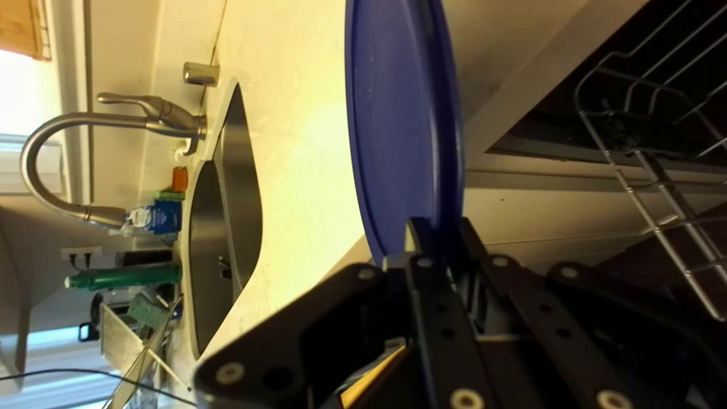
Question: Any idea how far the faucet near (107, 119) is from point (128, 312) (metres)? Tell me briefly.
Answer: Approximately 0.607 metres.

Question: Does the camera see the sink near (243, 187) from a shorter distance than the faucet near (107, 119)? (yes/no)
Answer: yes

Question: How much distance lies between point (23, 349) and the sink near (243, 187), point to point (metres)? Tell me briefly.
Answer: Somewhere around 1.522 metres.

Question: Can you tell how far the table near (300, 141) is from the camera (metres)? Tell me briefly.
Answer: Maybe 0.491 metres.

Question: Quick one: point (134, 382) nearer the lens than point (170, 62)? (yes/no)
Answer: no

